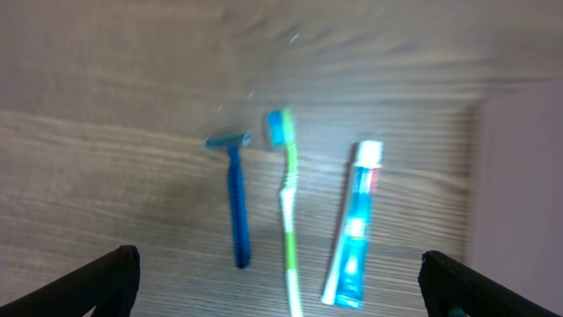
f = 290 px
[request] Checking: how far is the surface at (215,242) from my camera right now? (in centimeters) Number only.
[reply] 25.1
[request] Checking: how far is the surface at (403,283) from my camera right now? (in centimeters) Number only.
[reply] 25.8
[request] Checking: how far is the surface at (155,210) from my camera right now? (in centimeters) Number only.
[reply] 24.9
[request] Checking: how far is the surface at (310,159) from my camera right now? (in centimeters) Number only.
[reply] 26.0
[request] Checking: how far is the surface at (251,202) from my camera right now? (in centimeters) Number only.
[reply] 25.5
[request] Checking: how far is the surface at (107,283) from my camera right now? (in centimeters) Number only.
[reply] 7.8
